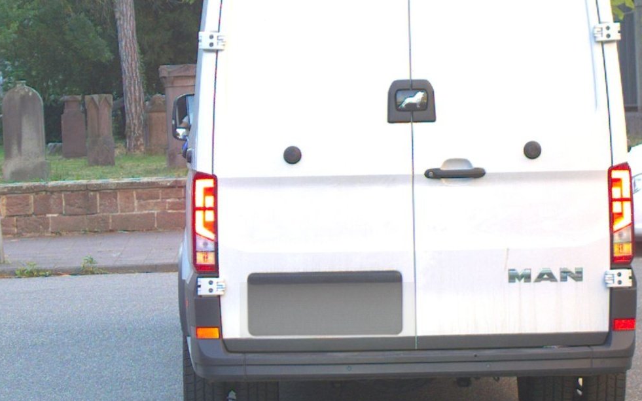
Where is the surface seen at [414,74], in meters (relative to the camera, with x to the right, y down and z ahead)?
(0.39, -0.52, 9.39)

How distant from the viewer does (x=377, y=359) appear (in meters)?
9.41

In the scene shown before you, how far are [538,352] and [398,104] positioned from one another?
1.19 metres

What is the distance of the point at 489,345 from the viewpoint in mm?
9426

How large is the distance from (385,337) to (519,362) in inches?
22.6

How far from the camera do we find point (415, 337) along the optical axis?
9462mm

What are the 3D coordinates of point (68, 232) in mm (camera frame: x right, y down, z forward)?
(-2917, 369, 25843)

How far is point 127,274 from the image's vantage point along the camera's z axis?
2243 cm

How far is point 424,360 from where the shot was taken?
9425 mm

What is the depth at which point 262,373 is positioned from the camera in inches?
371

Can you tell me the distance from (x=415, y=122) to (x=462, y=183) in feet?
1.05

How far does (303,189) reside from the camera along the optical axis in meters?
9.41

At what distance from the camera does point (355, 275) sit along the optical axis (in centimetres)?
944

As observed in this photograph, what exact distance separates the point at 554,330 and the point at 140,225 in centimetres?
1661

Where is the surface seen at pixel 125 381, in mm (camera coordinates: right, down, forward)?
(-1136, 1048, 13025)

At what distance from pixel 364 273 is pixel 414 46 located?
0.97 m

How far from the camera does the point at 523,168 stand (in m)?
9.45
